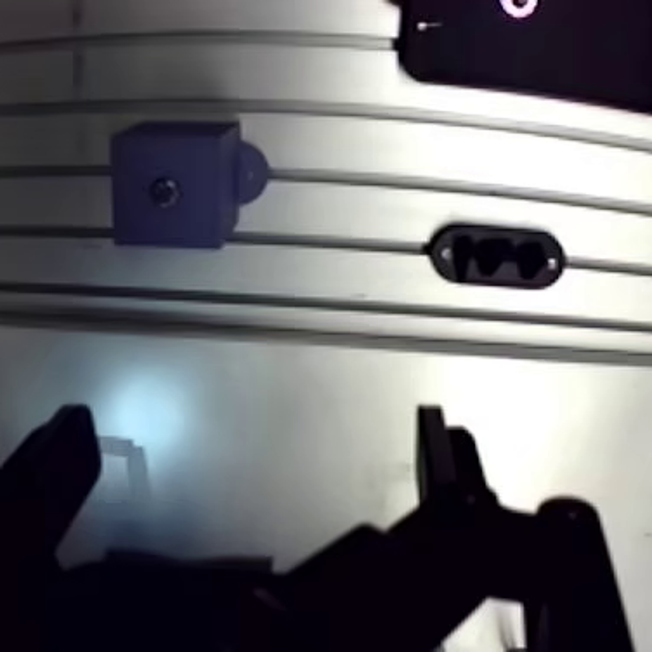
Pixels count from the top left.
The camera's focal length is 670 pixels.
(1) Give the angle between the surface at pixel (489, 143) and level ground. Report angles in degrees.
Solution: 0°.
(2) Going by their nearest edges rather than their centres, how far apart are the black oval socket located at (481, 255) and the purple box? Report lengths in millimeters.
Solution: 127 millimetres.
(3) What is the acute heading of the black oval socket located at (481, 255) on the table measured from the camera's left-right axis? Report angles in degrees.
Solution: 2°.
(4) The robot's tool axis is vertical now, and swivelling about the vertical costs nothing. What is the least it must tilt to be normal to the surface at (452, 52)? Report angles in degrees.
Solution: 4°.
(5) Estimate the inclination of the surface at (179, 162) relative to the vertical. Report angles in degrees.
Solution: 88°.
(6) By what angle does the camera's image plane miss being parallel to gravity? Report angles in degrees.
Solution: 68°.
